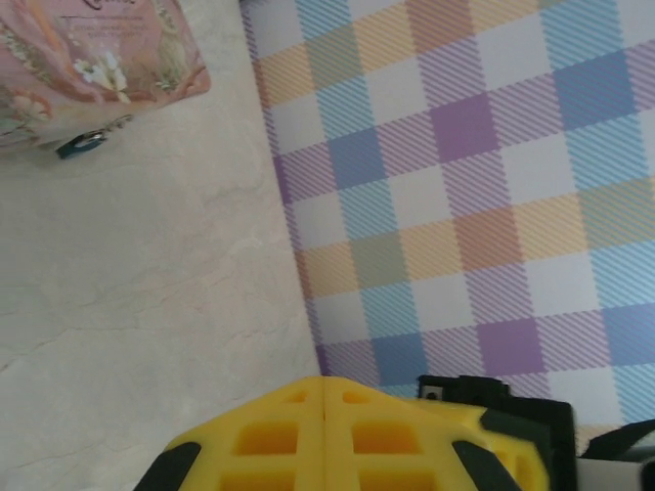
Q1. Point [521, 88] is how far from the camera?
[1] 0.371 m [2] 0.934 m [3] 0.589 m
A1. 3

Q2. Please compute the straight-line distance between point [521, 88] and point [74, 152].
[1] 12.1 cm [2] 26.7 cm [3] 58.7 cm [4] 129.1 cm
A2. 3

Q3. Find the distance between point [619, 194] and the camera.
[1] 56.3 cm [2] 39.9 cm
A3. 1

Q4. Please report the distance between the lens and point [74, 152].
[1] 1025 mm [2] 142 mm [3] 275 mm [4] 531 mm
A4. 3

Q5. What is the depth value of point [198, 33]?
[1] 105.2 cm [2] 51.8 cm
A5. 2

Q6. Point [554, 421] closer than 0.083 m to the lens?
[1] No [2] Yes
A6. 1

